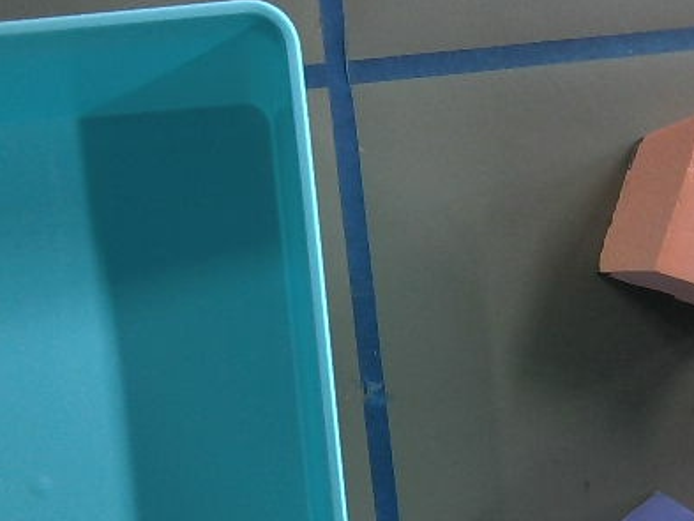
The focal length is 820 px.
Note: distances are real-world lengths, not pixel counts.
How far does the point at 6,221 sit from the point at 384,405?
17.7 cm

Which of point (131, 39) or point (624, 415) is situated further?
point (624, 415)

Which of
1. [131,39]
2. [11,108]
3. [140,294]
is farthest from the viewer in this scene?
[140,294]

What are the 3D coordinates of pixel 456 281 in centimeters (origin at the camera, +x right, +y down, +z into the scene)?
(4.7, 0.9, 35.5)

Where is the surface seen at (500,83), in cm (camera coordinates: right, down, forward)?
(6.6, -7.6, 35.6)

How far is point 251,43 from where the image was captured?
0.271 meters

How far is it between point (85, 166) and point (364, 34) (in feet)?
0.425

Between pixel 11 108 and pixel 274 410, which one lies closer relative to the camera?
pixel 11 108

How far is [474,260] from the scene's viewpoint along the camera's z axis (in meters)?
0.356

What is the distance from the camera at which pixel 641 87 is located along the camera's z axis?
14.21 inches

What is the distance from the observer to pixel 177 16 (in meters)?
0.243

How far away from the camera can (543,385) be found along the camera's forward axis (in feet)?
1.176

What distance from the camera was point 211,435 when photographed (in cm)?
34.6

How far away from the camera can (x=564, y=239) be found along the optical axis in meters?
0.359

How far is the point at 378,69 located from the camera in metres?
0.353

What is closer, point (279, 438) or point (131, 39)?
point (131, 39)

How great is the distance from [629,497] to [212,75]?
0.829ft

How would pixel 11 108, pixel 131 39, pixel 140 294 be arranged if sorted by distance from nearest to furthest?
pixel 131 39 → pixel 11 108 → pixel 140 294

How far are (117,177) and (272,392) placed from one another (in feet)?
0.366

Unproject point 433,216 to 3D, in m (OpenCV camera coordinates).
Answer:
(0.037, -0.019, 0.355)

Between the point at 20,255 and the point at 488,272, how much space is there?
19.8 centimetres

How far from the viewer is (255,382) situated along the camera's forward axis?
0.347 m

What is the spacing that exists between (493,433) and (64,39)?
0.763 feet
